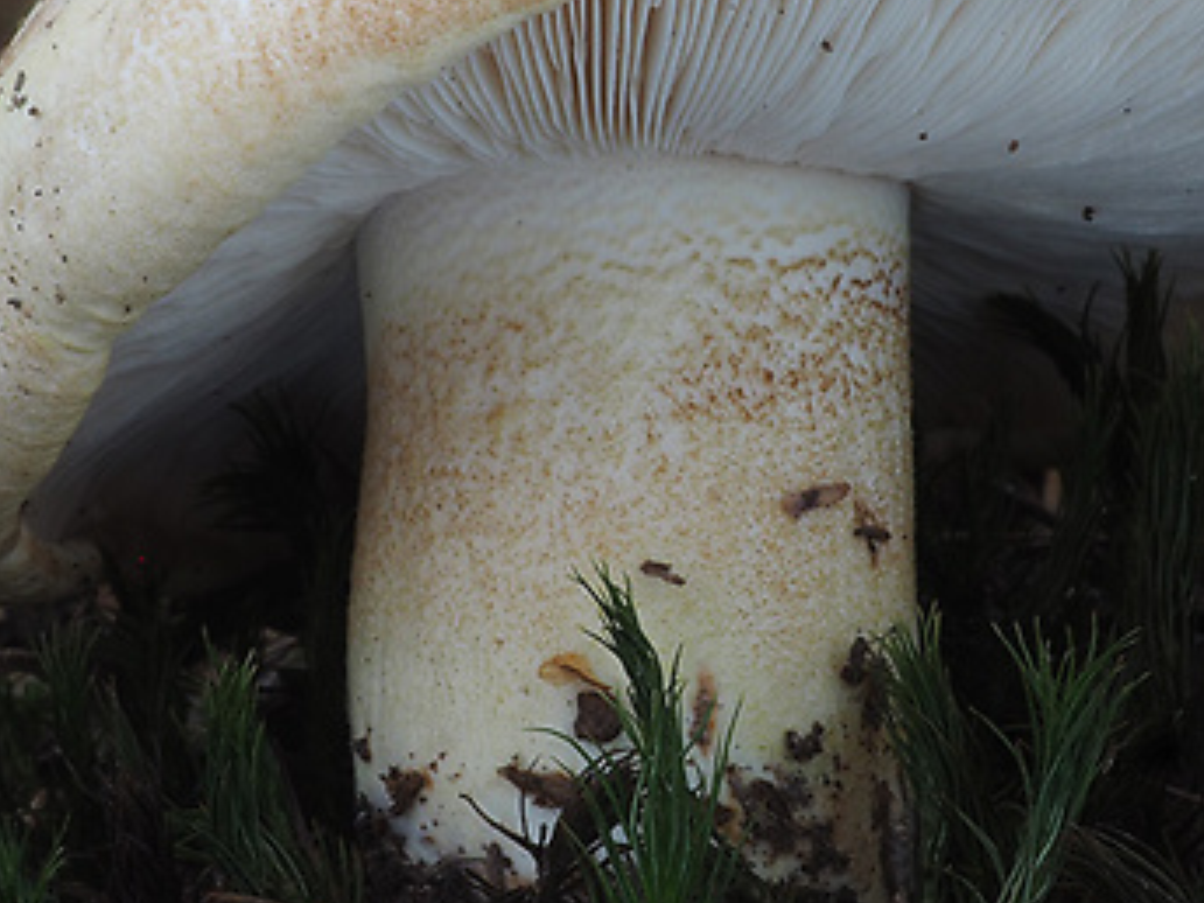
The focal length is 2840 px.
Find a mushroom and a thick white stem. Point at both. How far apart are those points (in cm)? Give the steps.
Mushroom: at (684, 218), depth ≈ 19.7 cm
Thick white stem: at (645, 474), depth ≈ 19.3 cm
Gap in the image plane ≈ 1.8 cm
Depth gap = 19.7 − 19.3 = 0.4 cm
Total distance = √(gap in the image plane² + depth gap²) = √(1.8² + 0.4²) = 1.8 cm
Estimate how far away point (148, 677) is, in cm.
20.4
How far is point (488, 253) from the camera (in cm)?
19.7
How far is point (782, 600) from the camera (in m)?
0.193
